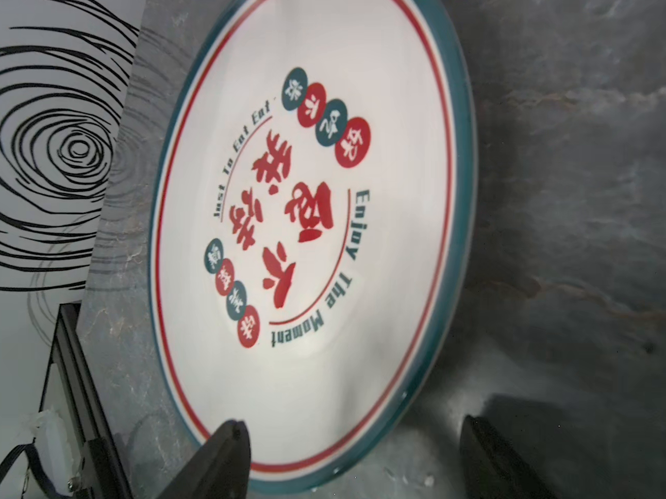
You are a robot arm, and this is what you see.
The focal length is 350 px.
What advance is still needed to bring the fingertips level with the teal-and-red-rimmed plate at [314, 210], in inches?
The axial distance from the jaws to the teal-and-red-rimmed plate at [314, 210] is 2.8 in.
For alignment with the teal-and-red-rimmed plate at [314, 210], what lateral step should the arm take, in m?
I need to move sideways to line up with the teal-and-red-rimmed plate at [314, 210], and the move is 0.014 m to the left.
